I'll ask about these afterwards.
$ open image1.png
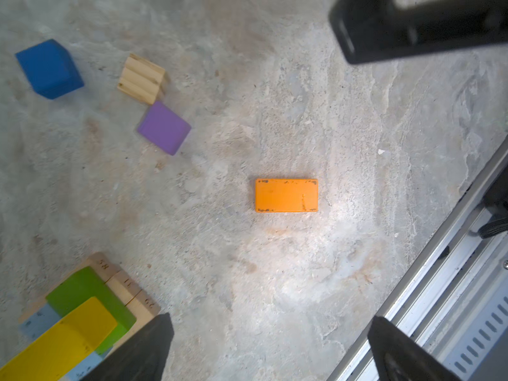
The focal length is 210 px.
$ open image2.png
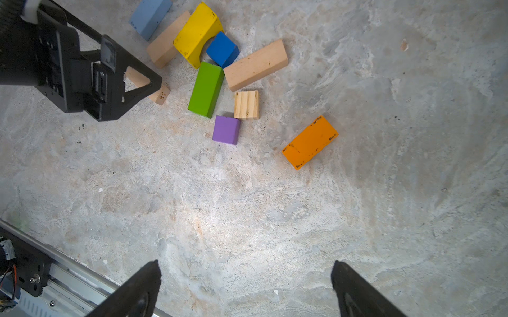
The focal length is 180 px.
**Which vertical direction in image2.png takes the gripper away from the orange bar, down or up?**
down

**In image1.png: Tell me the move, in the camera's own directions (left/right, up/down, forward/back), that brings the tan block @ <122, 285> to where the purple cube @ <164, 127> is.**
right 4 centimeters / up 13 centimeters / back 1 centimeter

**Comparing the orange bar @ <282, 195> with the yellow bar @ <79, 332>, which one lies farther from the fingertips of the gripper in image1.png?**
the yellow bar

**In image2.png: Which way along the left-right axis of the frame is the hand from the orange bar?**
left

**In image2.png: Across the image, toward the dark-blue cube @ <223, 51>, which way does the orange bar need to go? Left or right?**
left

